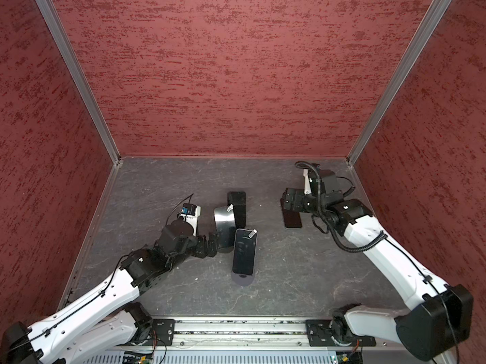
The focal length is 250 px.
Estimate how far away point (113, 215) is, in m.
1.028
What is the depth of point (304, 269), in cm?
88.8
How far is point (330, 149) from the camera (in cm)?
123.2
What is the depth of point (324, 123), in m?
1.102
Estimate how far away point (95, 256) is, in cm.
91.7
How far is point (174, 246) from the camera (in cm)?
56.1
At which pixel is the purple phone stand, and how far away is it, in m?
(243, 279), 0.860 m
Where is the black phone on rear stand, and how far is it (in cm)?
(238, 200), 93.8 cm
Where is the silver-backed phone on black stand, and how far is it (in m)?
(224, 220), 0.891 m
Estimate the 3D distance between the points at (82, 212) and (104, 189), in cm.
20.0
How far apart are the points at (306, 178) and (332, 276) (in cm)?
45.5
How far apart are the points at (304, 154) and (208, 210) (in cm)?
65.0
